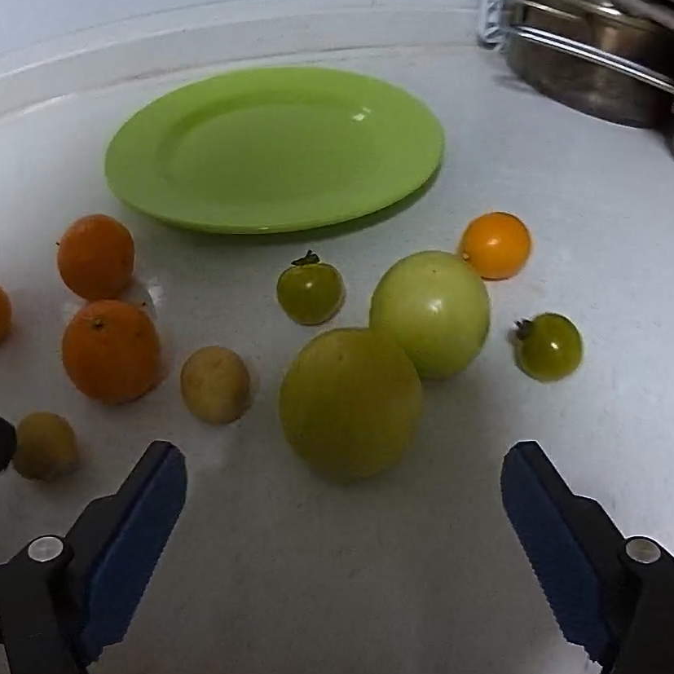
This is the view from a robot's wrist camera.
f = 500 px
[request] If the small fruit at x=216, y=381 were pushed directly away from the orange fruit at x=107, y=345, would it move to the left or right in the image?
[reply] right
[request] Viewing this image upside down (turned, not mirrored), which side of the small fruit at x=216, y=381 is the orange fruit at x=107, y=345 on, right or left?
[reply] right
